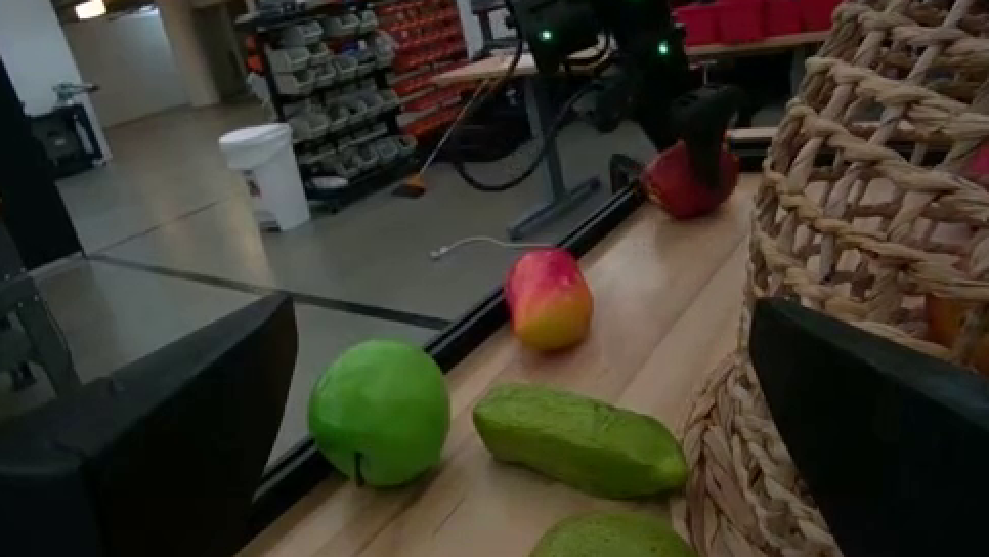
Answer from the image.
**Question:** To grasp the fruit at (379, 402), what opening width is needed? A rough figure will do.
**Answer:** about 81 millimeters

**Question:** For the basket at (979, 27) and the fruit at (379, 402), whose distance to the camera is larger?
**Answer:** the fruit

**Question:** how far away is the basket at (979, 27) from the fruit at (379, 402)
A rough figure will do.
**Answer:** about 313 millimeters

